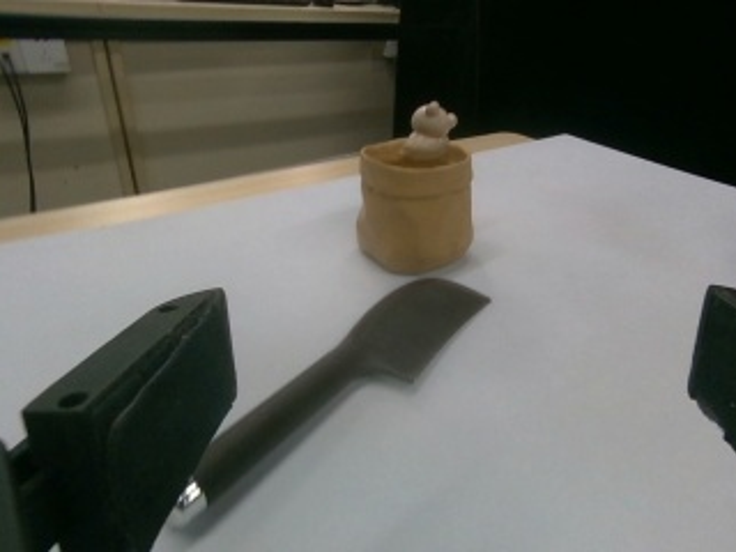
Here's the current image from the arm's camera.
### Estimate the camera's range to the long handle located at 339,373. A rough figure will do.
25 cm

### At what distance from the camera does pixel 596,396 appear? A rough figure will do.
25 cm

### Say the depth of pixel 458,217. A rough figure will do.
34 cm

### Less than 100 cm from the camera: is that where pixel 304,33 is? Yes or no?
No

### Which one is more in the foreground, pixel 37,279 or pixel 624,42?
Pixel 37,279

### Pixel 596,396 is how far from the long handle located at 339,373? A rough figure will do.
14 cm

